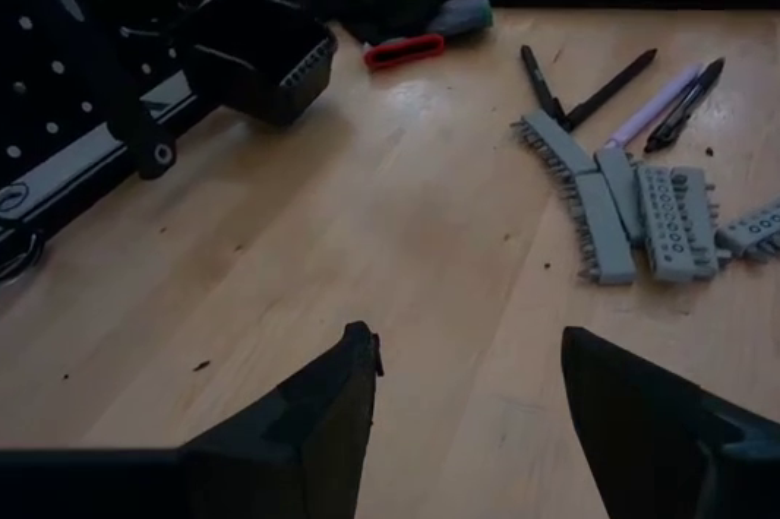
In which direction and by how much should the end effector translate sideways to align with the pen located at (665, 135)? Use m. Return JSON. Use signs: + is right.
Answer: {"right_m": 0.152}
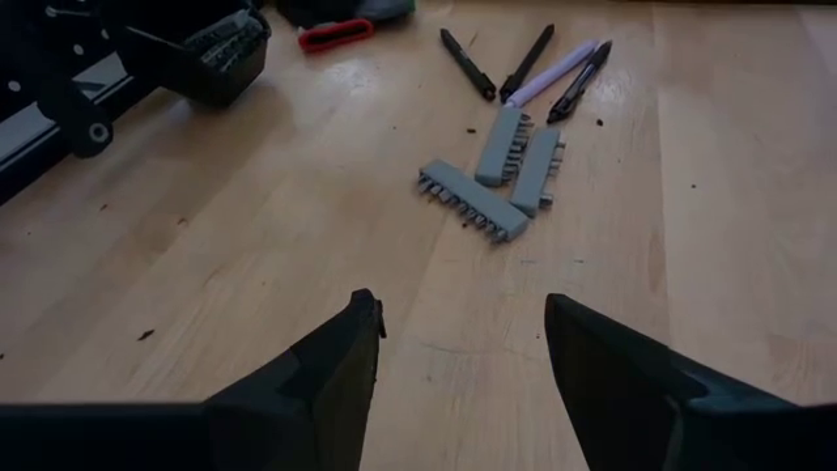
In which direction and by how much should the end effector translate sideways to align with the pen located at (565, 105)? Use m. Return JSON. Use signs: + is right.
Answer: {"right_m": 0.101}
